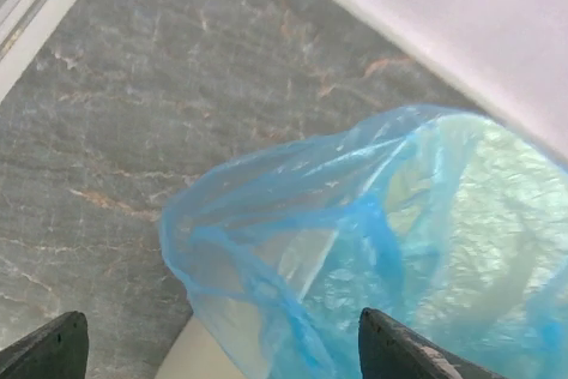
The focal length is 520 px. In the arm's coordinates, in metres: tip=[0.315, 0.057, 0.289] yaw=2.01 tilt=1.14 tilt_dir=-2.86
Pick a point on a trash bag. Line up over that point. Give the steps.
Trash bag: pixel (411, 216)
Going straight down, the gripper lands at: (113, 361)
Offset right in the image ≈ 0.101 m
Offset up in the image ≈ 0.053 m
Image right, in the arm's axes = (cos(yaw), sin(yaw)) = (cos(2.01), sin(2.01)) = (-0.425, 0.905)
Image up, in the arm's axes = (-sin(yaw), cos(yaw)) = (-0.905, -0.425)
Move = offset right * image right + offset up * image up = 0.101 * (-0.425, 0.905) + 0.053 * (-0.905, -0.425) = (-0.091, 0.069) m
Goal = tip + move = (0.315, 0.057) + (-0.091, 0.069) = (0.224, 0.126) m
Distance to move = sqrt((-0.091)^2 + 0.069^2) = 0.114 m
Lined up before the move (within 0.02 m)? 0.114 >= 0.02, so no
